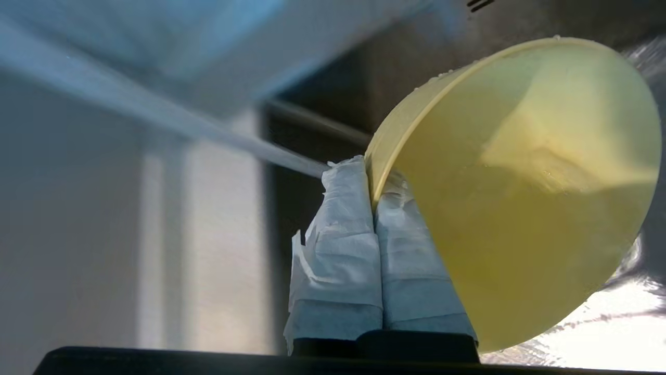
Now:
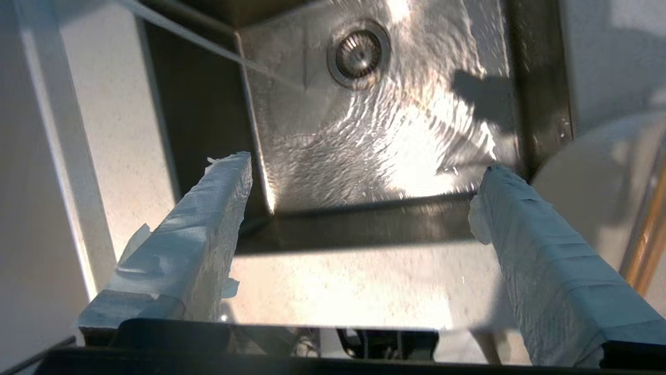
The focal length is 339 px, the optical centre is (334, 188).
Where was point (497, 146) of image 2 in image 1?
out of view
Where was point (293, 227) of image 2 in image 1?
out of view
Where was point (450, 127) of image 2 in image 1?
out of view
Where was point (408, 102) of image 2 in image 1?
out of view
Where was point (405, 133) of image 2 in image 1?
out of view
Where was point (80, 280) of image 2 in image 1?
out of view
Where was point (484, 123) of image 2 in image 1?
out of view
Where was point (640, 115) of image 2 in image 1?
out of view
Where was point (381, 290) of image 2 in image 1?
out of view
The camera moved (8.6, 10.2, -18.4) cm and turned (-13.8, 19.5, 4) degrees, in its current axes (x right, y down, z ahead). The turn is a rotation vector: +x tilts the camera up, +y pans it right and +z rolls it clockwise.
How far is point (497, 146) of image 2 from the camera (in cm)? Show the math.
Match in image 1: out of view, so can't triangulate
Depth by eye ≈ 53.7 cm
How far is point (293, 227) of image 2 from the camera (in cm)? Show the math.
Match in image 1: out of view, so can't triangulate
Depth by eye ≈ 59.4 cm
